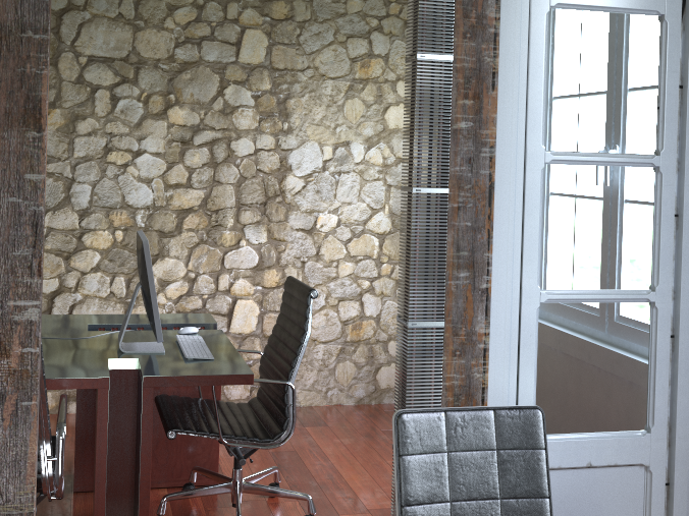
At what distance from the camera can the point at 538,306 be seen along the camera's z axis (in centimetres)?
284

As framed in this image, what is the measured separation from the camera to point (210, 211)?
216 inches

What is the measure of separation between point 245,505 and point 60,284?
1.92m

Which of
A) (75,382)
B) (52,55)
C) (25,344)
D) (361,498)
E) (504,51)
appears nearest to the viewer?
(25,344)

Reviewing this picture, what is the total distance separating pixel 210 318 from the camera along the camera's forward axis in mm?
4624

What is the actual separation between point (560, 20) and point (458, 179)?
0.60 meters

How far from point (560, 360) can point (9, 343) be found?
1.65 m

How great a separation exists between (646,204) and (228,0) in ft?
10.7

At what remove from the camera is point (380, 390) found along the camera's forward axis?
5.94m

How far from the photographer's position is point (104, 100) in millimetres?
5234

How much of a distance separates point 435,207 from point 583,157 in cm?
52

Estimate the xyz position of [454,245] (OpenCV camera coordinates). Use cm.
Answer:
(33, -4, 274)

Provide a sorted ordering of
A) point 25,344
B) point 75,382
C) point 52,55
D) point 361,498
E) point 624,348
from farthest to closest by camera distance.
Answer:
point 52,55, point 361,498, point 75,382, point 624,348, point 25,344

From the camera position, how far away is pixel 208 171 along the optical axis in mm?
5459

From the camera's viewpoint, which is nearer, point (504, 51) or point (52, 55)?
point (504, 51)

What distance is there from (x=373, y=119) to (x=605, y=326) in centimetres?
304

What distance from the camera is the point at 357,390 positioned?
5.88m

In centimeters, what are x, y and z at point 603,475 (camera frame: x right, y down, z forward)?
(82, 68, 299)

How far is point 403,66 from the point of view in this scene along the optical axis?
5717 millimetres

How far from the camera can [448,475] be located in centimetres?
244

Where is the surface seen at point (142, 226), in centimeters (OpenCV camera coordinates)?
(-122, -19, 540)

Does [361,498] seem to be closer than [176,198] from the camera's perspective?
Yes

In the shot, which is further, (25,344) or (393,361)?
(393,361)
